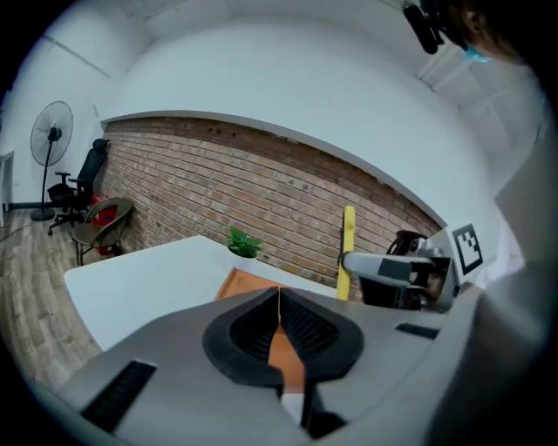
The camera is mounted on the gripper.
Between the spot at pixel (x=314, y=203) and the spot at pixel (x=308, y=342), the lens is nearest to the spot at pixel (x=308, y=342).
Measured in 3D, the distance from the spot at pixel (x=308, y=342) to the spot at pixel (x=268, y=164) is 0.80 meters.
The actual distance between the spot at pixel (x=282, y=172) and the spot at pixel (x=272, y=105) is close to 0.39 meters.
